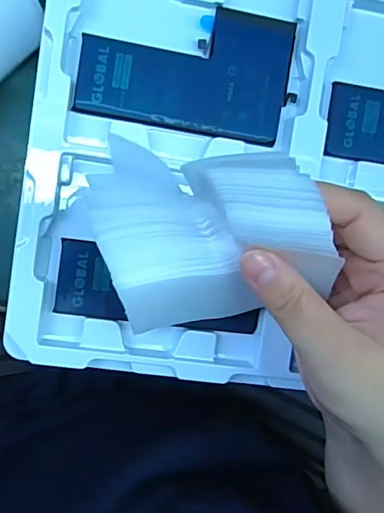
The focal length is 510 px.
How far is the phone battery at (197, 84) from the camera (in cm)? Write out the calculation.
Edge pixels: (80, 49), (286, 85)
Actual span ≈ 10.8 cm
Span in the image = √((286 − 80)² + (85 − 49)²) = 209 px
Distance = focal length × actual span ÷ span in the image = 510 × 10.8 ÷ 209 = 26.4 cm
